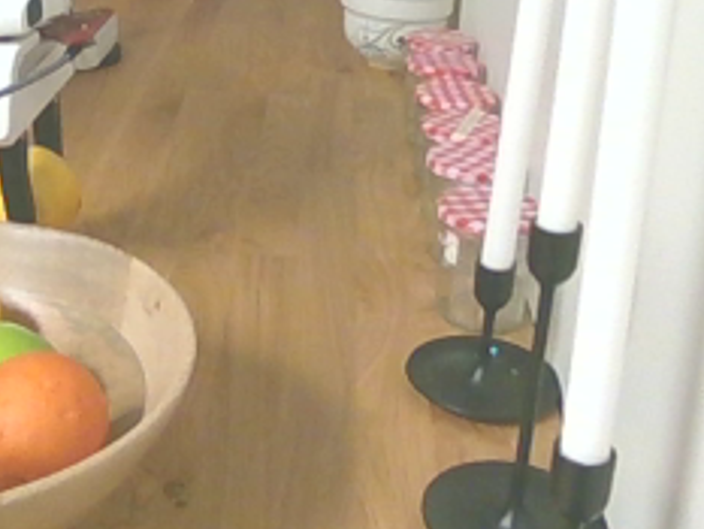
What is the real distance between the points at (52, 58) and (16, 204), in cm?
12.2
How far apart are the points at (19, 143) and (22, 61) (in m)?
0.063
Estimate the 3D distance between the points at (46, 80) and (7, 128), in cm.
10.0
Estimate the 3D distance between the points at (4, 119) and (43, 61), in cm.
10.1
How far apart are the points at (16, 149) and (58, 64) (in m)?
0.100
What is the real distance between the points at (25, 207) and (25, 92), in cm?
9.8
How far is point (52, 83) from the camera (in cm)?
95.2
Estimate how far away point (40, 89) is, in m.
0.920
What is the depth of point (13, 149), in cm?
89.8
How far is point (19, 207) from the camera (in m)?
0.923
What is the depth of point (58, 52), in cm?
97.0
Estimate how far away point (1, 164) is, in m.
0.906
